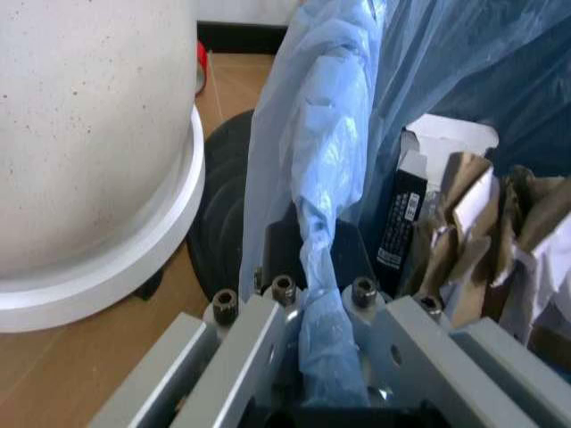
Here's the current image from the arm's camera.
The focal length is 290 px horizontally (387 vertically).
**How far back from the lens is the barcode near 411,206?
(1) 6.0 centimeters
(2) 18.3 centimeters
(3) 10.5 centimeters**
2

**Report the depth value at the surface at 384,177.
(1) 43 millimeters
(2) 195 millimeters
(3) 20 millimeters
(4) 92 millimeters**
2

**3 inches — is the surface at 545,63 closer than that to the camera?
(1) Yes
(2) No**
2

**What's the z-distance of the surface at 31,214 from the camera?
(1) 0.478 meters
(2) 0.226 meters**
2

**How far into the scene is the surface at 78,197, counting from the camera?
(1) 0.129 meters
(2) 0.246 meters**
2

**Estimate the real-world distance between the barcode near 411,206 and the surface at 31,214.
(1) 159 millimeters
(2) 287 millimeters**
2

